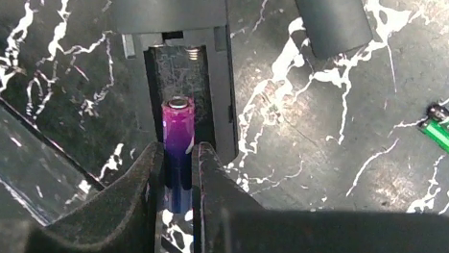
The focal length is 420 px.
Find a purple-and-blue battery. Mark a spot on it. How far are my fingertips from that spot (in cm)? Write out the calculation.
Where the fingertips would meet: pixel (178, 151), depth: about 14.9 cm
Purple-and-blue battery: pixel (177, 108), depth: about 13.5 cm
Ahead = object depth - fingertip depth = 13.5 - 14.9 = -1.4 cm
Right of the fingertips: about 0.1 cm
Down from the fingertips: about -1.6 cm
Total distance = sqrt(ahead^2 + right^2 + down^2) = sqrt((-1.4)^2 + 0.1^2 + (-1.6)^2) = 2.1 cm
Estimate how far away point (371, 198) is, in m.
0.29
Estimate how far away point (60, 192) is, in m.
0.38
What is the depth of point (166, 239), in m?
0.35
